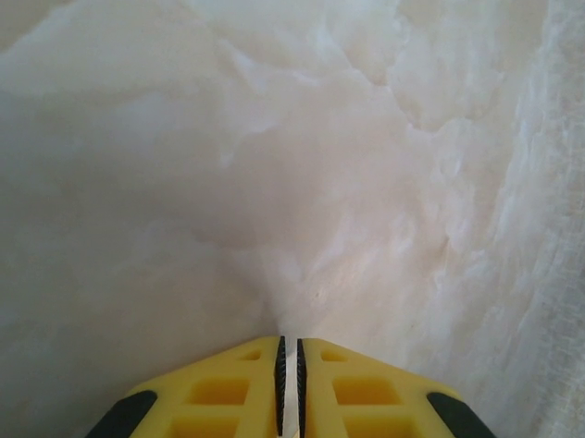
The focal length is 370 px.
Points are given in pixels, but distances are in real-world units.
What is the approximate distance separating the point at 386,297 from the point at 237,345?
0.058 m

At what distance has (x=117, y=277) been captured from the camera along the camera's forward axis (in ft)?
0.222

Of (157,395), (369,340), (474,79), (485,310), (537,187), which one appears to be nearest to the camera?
(157,395)

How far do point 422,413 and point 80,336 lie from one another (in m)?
0.061

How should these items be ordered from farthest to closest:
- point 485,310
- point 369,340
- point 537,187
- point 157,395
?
point 537,187, point 485,310, point 369,340, point 157,395

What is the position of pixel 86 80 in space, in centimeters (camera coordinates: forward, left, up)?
(6.1, 3.5, 2.3)

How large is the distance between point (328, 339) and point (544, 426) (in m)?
0.281

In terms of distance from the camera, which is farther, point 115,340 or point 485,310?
point 485,310

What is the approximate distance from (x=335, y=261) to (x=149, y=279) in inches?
2.08

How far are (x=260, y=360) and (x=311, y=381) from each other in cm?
1.3

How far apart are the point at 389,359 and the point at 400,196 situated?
0.193 ft

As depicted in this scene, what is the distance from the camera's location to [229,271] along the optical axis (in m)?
0.083

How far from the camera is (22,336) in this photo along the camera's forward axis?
0.059m

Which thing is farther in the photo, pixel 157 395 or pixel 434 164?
pixel 434 164

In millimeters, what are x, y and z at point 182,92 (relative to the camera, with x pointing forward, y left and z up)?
(71, 22, 25)

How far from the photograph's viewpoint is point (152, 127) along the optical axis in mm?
69

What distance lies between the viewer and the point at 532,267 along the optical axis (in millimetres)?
215

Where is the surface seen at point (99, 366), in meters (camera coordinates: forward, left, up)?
(0.068, 0.037, -0.028)

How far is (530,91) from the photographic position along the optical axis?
0.181 metres

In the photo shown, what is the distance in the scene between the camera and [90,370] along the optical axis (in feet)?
0.219

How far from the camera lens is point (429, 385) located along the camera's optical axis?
0.217ft

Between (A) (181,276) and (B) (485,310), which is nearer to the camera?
(A) (181,276)

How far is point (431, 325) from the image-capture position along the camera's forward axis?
147mm
